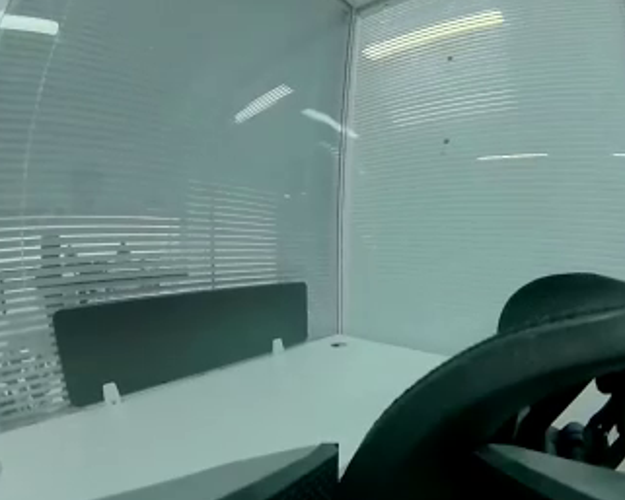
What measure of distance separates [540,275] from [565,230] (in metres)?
0.167

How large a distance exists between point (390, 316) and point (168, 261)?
2.635 ft

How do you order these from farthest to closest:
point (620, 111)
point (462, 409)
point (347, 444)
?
1. point (620, 111)
2. point (347, 444)
3. point (462, 409)

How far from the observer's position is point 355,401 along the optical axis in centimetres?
67.0

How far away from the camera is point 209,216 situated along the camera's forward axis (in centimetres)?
94.8

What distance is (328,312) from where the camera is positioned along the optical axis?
128.3 centimetres

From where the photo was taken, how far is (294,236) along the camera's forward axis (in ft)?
3.864

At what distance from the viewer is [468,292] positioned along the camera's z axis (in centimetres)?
90.8

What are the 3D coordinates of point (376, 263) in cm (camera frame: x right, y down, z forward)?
(25.8, 5.2, 119.0)

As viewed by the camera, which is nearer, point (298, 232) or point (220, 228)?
point (220, 228)

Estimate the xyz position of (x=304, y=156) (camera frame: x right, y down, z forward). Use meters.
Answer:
(-0.040, -0.375, 1.219)

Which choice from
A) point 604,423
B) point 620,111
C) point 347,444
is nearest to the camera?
point 604,423

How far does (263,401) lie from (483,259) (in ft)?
2.652

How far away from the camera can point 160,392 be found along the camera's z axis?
755 millimetres

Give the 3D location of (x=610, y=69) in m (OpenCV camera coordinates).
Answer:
(0.886, -0.671, 0.589)

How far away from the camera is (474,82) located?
932 mm

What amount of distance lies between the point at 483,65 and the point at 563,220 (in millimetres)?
659

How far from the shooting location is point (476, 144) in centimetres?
91.7

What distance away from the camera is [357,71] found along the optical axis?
52.26 inches

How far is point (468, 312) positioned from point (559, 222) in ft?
1.434

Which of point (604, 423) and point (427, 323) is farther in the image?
point (427, 323)

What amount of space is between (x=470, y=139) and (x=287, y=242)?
76.9 centimetres

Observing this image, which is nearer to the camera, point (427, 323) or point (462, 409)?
point (462, 409)
